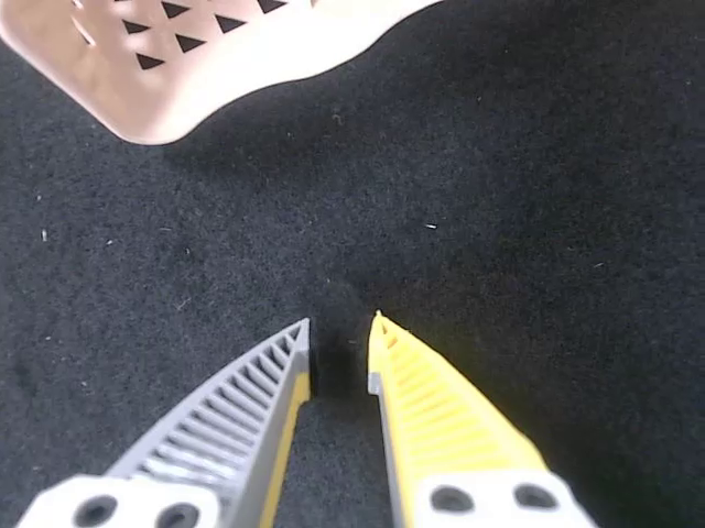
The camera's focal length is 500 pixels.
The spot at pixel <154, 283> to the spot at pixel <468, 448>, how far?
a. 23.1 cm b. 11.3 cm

b

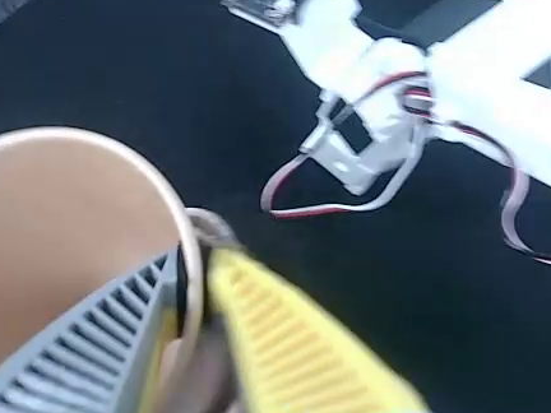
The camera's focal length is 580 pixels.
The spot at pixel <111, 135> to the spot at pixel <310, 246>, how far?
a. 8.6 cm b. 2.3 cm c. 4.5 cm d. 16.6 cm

d

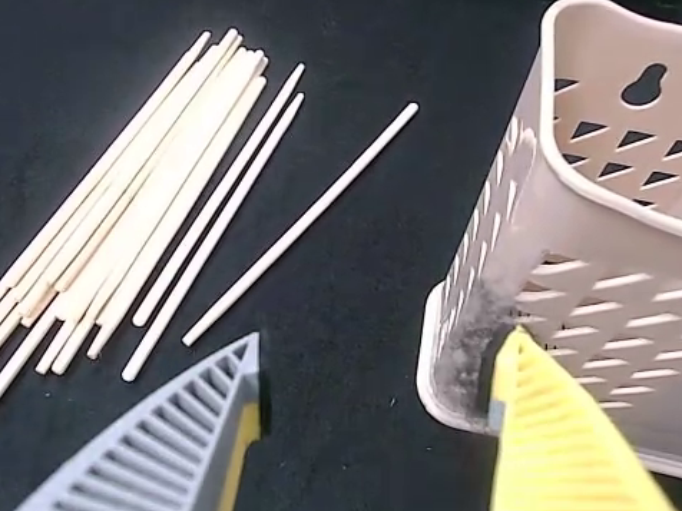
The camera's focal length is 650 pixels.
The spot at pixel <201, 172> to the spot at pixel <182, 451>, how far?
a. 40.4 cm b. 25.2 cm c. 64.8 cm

b

